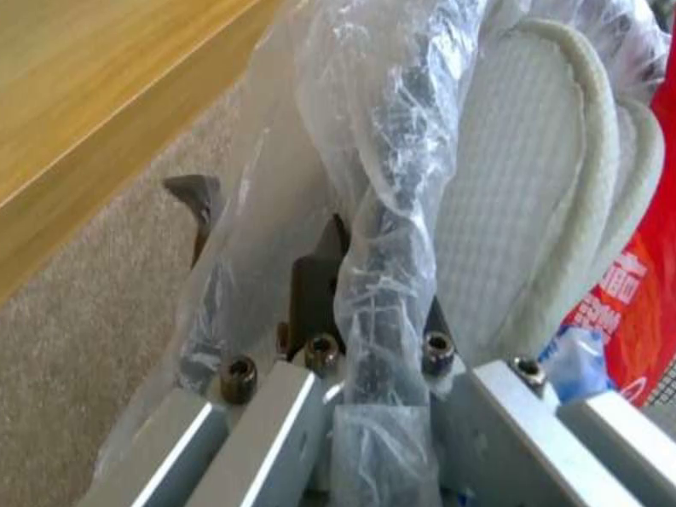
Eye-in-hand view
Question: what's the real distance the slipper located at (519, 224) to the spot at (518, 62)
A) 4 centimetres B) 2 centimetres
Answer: A)

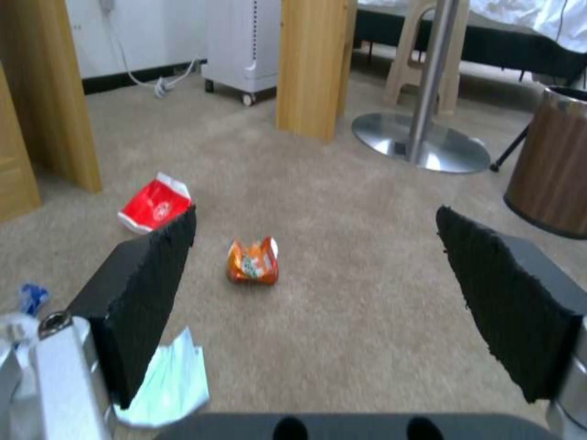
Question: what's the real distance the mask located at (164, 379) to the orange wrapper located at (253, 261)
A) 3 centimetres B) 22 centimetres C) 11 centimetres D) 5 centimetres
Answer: B)

